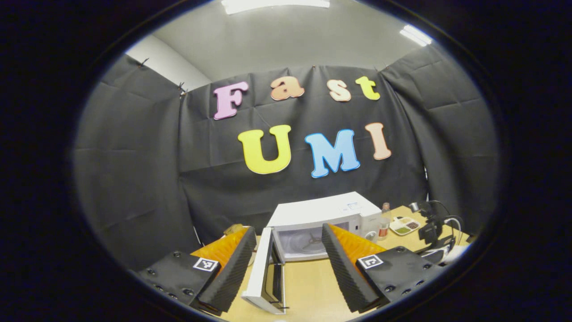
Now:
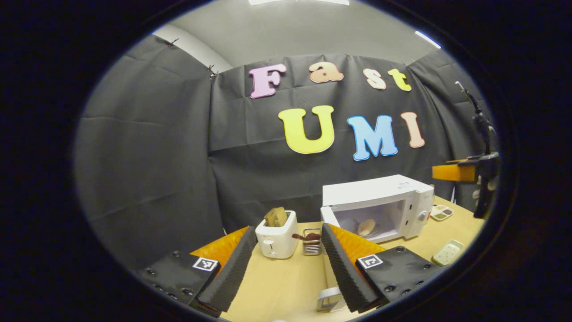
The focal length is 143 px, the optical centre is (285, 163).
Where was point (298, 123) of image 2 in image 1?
[256, 144]
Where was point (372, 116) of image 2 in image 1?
[332, 131]
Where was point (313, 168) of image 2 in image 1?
[273, 186]
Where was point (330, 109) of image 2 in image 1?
[288, 128]
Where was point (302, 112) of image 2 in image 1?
[260, 133]
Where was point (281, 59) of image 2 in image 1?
[246, 76]
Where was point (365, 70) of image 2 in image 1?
[330, 82]
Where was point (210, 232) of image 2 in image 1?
[187, 244]
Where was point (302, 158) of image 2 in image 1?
[262, 177]
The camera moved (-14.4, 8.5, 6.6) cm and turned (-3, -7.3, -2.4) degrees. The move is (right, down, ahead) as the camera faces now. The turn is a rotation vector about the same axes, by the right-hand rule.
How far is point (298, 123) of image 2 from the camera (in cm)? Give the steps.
Same point in image 1: (256, 144)
Lens distortion: too large to triangulate
Depth ≈ 83.6 cm
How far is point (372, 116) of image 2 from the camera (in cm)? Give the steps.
Same point in image 1: (332, 131)
Lens distortion: too large to triangulate
Depth ≈ 79.1 cm
